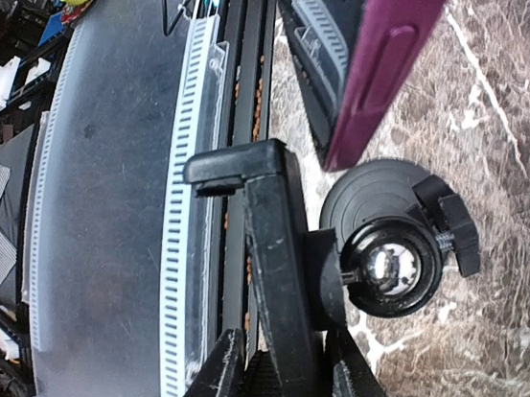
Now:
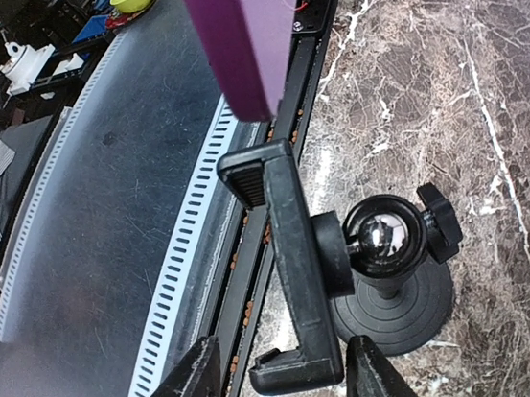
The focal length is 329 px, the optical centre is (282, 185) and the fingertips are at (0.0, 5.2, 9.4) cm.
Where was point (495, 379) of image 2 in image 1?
[505, 298]
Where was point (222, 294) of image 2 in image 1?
[223, 256]
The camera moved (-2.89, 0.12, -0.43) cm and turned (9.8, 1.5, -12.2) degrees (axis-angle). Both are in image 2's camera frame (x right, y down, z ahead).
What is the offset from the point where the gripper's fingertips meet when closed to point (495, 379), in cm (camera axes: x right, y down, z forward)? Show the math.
Match in image 1: (505, 298)
Lens distortion: too large to triangulate
Depth by eye ≈ 20.2 cm
Right of the camera ≈ 17.9 cm
Down from the camera ≈ 16.2 cm
From the fingertips = (right, down, depth) − fingertips = (17.9, 16.2, 20.2) − (0.0, 5.2, 9.4) = (17.9, 11.0, 10.8) cm
Between the fingers? no
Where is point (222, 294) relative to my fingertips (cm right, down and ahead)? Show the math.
Match in image 1: (223, 256)
Lens distortion: small
With the camera's turn undone = (223, 256) rotated by (-9.8, -1.5, 12.2) degrees = (190, 302)
Disparity in x = 190 − 222 = -32 px
Pixels from centre = 190 − 282 = -92 px
Depth = (focal length × move right − pixels from centre × move ahead) ÷ disparity = (329 × (-2.89) − (-92) × (-0.43)) ÷ (-32) = (-950.81 − 39.56) ÷ (-32) = -990.37 ÷ (-32) = 30.9 cm
Right of the camera ≈ -5.9 cm
Down from the camera ≈ 10.8 cm
From the fingertips = (right, down, depth) − fingertips = (-5.9, 10.8, 30.9) − (0.0, 5.2, 9.4) = (-5.9, 5.6, 21.5) cm
Between the fingers? no
